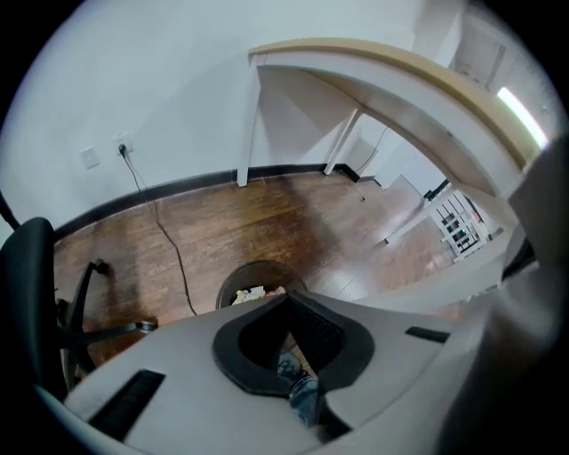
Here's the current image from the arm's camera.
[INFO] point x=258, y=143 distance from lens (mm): 743
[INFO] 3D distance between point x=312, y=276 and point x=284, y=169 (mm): 854
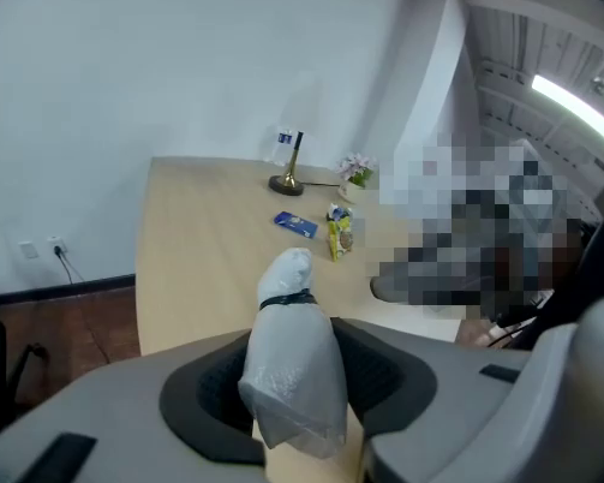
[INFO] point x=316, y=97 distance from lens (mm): 424
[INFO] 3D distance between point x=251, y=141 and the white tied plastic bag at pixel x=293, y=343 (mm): 883
